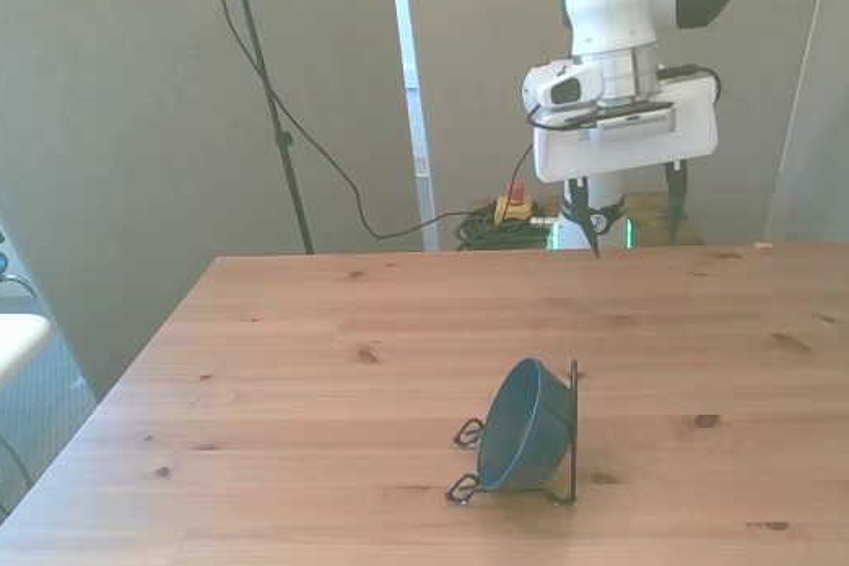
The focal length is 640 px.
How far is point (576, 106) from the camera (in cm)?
65.4
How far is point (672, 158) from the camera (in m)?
0.691
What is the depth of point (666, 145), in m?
0.684
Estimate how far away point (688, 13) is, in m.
0.680
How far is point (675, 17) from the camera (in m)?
0.686
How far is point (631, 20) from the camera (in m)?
0.616
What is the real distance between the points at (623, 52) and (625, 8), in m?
0.039
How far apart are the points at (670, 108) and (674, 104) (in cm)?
0.4
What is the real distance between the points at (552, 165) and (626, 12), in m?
0.166
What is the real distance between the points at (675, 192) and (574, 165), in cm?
11.9
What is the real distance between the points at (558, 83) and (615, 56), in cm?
6.2
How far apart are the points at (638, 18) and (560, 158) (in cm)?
15.6
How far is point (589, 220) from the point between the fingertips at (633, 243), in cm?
6.4
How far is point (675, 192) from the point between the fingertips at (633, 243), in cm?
7.5
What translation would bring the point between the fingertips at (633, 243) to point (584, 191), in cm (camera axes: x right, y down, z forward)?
-6.2, -5.5, -3.6
